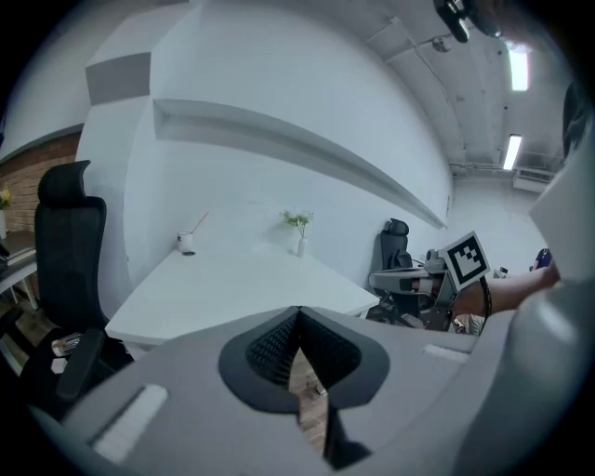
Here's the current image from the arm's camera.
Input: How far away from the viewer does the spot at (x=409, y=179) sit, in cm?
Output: 118.4 centimetres
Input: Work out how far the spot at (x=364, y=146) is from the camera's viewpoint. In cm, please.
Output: 82.1 centimetres
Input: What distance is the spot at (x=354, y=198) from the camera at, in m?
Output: 1.087 metres
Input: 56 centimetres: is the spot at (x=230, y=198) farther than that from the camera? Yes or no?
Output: Yes
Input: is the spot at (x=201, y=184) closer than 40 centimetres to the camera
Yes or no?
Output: No
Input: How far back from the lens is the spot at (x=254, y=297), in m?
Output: 0.386 metres
